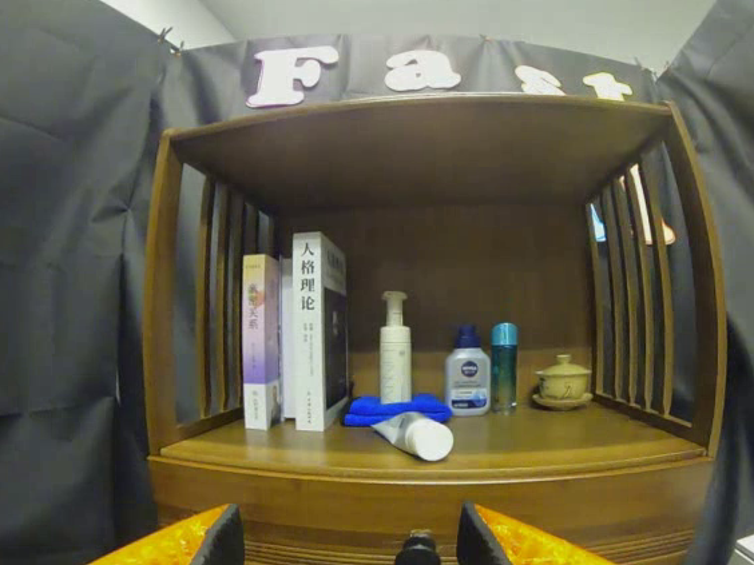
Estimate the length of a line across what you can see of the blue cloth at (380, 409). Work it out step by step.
True size: about 12.7 cm
Edge pixels: (344, 411), (447, 406)
Apparent size = sqrt((447 - 344)^2 + (411 - 406)^2) = 103 px
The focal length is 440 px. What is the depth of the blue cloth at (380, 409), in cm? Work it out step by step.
Depth = focal length * true size / apparent size = 440 * 12.7 / 103 = 54.3 cm
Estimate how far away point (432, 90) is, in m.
1.159
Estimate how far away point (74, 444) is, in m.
0.748
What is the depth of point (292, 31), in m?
1.818
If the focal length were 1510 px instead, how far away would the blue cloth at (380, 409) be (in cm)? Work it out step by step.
Depth = focal length * true size / apparent size = 1510 * 12.7 / 103 = 186.2 cm
